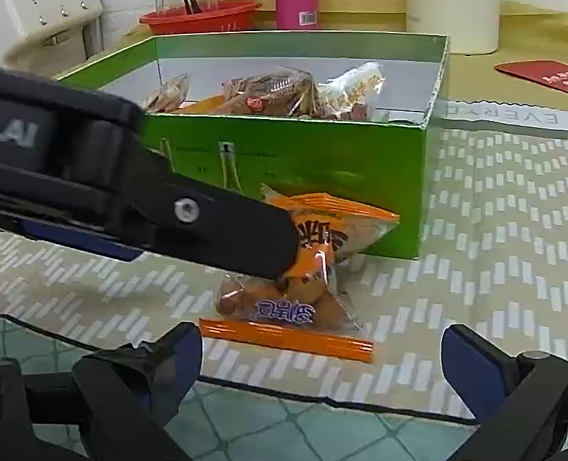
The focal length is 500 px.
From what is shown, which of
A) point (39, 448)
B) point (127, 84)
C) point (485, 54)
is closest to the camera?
point (39, 448)

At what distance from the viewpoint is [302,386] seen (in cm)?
18.3

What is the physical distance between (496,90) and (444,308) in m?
0.34

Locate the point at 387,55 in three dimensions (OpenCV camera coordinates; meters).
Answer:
(0.083, -0.143, 0.390)

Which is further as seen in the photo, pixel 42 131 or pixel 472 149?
pixel 472 149

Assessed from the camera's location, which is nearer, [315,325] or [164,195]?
[164,195]

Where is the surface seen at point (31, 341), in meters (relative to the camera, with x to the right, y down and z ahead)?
(-0.119, 0.053, 0.212)

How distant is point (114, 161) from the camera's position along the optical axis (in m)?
0.07

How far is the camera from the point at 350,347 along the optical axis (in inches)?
7.56

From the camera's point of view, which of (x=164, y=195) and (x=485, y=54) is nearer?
(x=164, y=195)

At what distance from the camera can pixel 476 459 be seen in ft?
0.20

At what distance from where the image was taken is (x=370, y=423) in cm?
16.5

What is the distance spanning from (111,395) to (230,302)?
0.411 ft

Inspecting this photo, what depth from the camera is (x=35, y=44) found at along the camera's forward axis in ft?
2.42

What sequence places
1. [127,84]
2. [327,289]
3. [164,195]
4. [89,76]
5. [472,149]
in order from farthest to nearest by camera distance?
1. [127,84]
2. [89,76]
3. [472,149]
4. [327,289]
5. [164,195]

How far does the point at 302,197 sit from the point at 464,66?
0.43 meters

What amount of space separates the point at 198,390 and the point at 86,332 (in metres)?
0.07

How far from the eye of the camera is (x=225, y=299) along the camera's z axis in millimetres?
203

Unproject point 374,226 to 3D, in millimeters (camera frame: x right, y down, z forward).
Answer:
(39, -2, 220)

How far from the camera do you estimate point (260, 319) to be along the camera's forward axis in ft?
0.66

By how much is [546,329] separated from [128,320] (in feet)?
0.60

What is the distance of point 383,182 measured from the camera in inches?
8.83

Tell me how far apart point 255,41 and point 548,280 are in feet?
1.05
